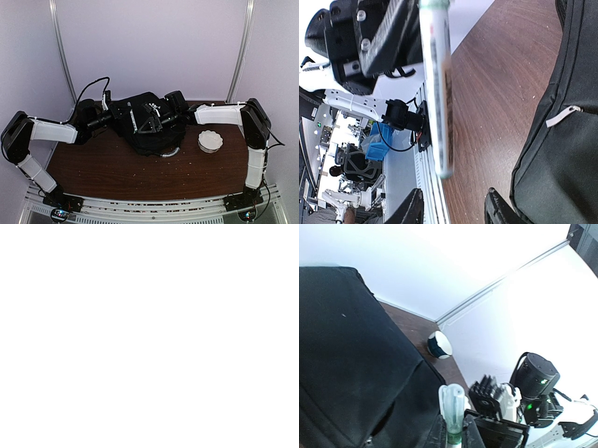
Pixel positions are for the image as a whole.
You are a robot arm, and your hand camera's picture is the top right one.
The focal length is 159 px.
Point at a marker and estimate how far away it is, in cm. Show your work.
Location: (438, 98)
Opposite edges: (426, 89), (451, 89)
Span in pixels = 451 - 426 = 25 px
Real span ≈ 1.0 cm
Distance from the camera = focal length × real span / span in pixels = 159 × 1.0 / 25 = 6.4 cm
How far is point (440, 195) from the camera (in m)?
0.358
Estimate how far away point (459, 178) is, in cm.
32.6
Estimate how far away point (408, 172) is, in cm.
53.4
